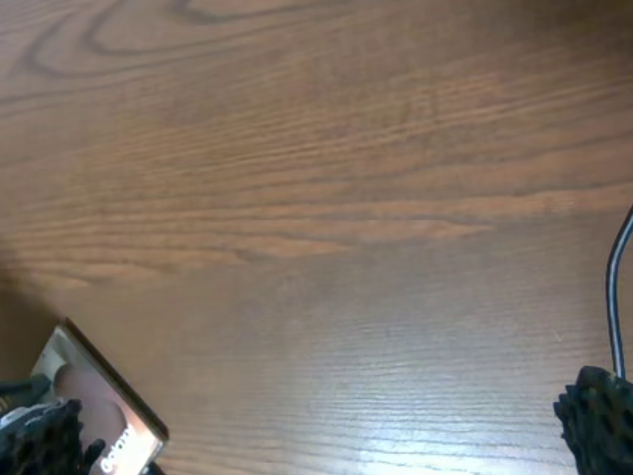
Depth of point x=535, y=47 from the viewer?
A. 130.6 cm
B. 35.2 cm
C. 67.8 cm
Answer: B
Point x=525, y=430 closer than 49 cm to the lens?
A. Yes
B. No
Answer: A
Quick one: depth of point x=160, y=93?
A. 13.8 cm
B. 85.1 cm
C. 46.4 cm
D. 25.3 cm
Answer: C
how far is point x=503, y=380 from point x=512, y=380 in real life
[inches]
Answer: 0.2 in
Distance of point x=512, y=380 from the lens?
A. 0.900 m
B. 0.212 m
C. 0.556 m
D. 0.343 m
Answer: D
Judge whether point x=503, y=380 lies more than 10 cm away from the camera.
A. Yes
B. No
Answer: A
